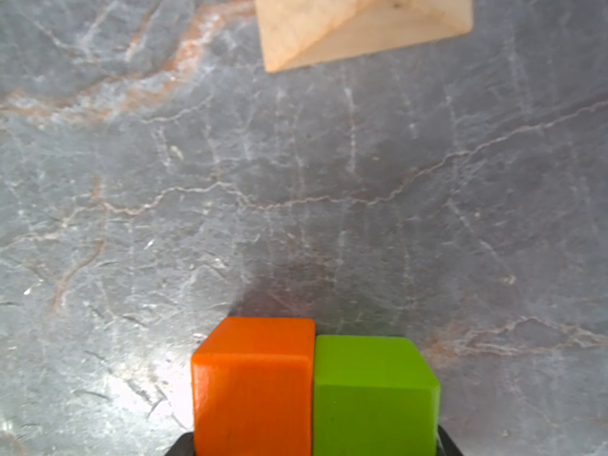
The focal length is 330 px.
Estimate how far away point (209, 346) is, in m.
0.085
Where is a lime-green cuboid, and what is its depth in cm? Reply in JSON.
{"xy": [377, 387], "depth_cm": 7.8}
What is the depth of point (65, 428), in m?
0.120
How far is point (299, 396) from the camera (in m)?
0.079
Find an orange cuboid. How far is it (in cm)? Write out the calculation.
Pixel: (253, 361)
Edges: (195, 445), (311, 447)
Span in the image = sqrt((311 - 195)**2 + (447 - 445)**2) = 116 px
True span ~ 2.9 cm
Distance = focal length * true span / span in the image = 330 * 2.9 / 116 = 8.2 cm
